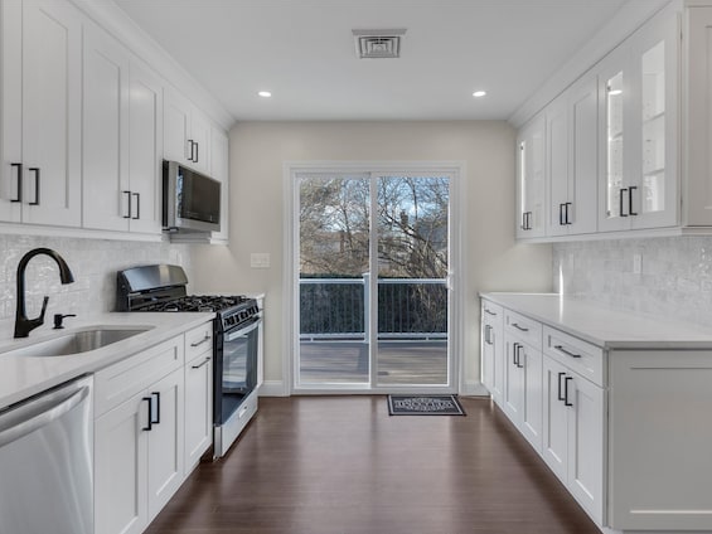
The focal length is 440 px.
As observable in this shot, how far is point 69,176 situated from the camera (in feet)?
6.57

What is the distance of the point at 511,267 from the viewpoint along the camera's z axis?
13.4 ft

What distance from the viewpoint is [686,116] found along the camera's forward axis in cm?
187

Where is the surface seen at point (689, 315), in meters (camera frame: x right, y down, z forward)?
(1.75, 0.25, 2.22)

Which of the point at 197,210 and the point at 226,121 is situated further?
the point at 226,121

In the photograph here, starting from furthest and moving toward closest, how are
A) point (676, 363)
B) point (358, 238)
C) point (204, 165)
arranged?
point (358, 238) → point (204, 165) → point (676, 363)

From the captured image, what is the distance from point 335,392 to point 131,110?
9.41 feet

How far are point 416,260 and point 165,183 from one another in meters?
2.29

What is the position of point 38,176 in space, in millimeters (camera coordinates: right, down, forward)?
(-1261, -358, 1787)

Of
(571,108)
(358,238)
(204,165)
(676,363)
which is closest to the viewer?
(676,363)

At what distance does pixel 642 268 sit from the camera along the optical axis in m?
2.65

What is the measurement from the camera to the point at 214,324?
2.83 meters

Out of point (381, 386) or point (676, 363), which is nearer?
point (676, 363)

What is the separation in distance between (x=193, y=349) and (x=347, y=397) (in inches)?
75.6

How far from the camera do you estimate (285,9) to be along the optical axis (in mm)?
2273

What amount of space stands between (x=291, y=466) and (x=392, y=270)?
202cm

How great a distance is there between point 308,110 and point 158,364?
2525 mm

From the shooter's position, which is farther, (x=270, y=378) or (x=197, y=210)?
(x=270, y=378)

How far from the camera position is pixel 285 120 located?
160 inches

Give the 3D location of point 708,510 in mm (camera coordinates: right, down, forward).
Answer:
(1519, 1049, 1825)

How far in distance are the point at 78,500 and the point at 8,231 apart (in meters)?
1.02

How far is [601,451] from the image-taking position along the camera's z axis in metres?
1.89

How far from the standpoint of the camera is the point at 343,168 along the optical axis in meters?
4.12
